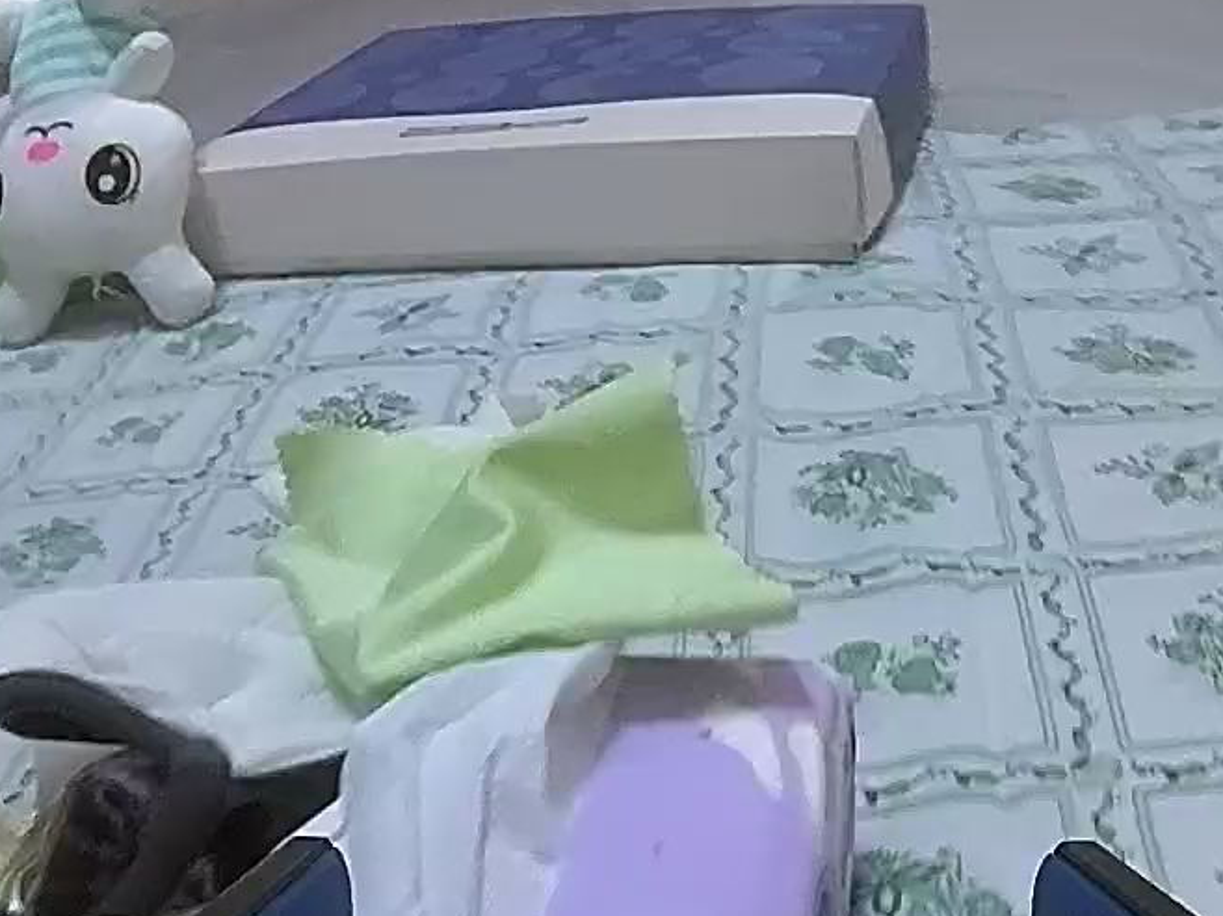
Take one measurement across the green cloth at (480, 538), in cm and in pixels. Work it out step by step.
Physical size ≈ 9.4 cm
Opposite edges: (280, 581), (703, 491)
Size in pixels = √((703 − 280)² + (581 − 491)²) = 432 px
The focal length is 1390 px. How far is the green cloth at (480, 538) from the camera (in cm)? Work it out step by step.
Depth = focal length × physical size ÷ size in pixels = 1390 × 9.4 ÷ 432 = 30.2 cm
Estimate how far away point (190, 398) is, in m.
0.572
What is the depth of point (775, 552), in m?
0.427
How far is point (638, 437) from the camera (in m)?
0.279
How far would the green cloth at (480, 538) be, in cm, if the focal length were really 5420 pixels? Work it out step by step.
Depth = focal length × physical size ÷ size in pixels = 5420 × 9.4 ÷ 432 = 117.9 cm
